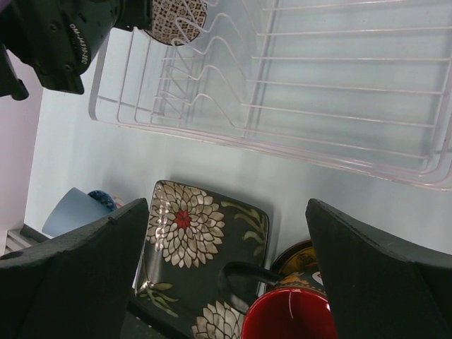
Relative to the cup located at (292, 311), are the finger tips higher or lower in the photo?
higher
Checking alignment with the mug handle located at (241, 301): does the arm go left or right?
right
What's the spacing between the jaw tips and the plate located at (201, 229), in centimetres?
24 centimetres
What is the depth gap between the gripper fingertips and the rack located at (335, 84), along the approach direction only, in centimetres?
19 centimetres
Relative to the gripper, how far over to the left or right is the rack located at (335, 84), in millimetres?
right: 122 millimetres
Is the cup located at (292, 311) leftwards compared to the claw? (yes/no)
no
